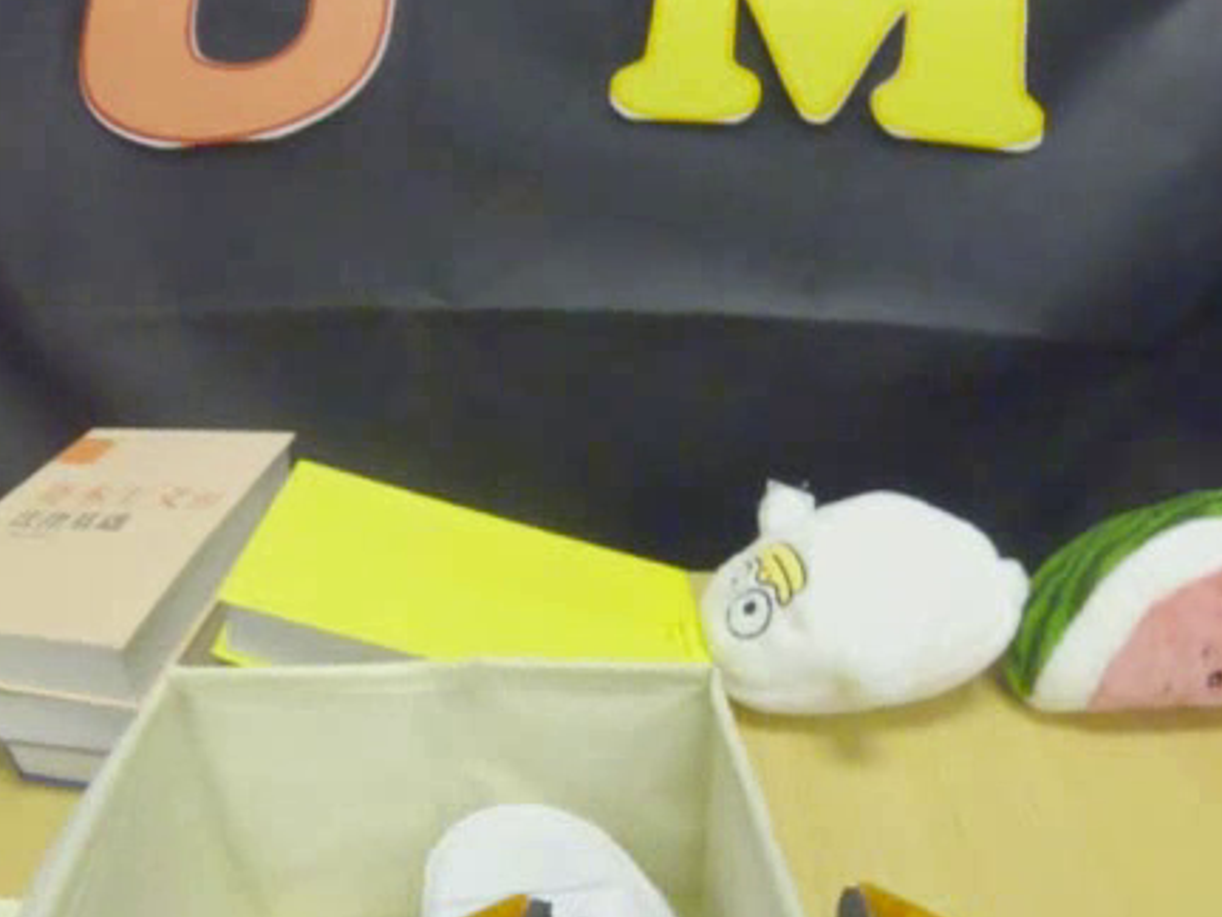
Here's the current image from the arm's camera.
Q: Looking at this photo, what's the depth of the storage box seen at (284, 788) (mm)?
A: approximately 285 mm
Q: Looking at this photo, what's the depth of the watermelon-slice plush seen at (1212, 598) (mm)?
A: approximately 480 mm
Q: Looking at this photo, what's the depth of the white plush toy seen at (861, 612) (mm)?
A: approximately 476 mm
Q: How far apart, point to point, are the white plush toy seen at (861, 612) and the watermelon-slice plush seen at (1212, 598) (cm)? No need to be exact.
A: approximately 22 cm
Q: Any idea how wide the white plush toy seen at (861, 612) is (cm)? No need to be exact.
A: approximately 18 cm
